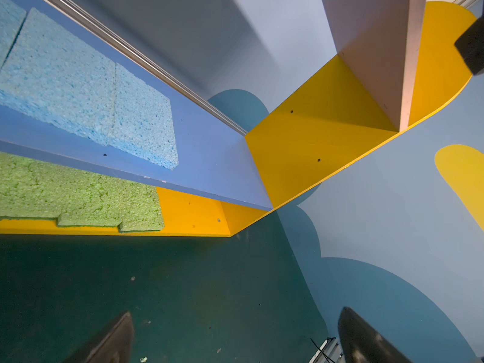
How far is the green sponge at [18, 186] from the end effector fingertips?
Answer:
roughly 27.3 cm
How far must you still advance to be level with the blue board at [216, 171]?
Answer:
roughly 25.7 cm
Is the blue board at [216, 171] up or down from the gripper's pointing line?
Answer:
down
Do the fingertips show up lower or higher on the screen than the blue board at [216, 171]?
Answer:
lower
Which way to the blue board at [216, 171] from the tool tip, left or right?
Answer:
left
